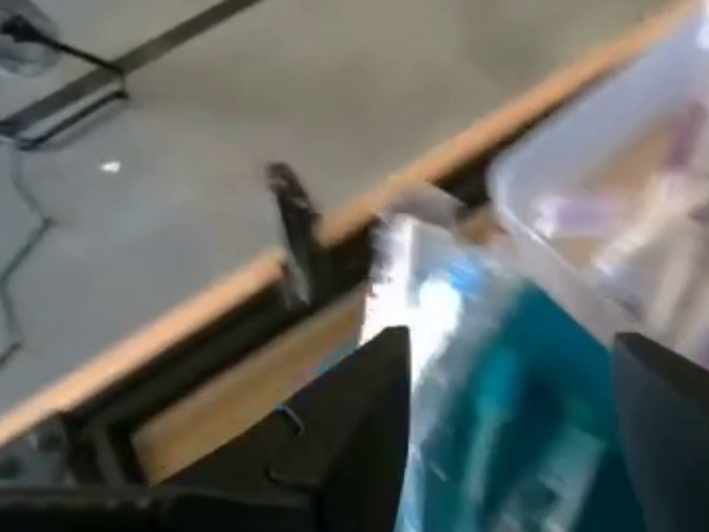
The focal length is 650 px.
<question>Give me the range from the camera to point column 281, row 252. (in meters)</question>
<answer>0.301m</answer>
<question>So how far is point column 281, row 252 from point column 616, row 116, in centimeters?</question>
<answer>15.9cm</answer>
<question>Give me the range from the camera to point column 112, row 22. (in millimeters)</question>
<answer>1797mm</answer>
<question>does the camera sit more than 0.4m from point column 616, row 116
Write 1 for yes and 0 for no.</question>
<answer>0</answer>
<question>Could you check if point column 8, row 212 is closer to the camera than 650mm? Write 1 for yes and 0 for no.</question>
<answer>0</answer>
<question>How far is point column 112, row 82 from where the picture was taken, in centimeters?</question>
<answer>166.1cm</answer>
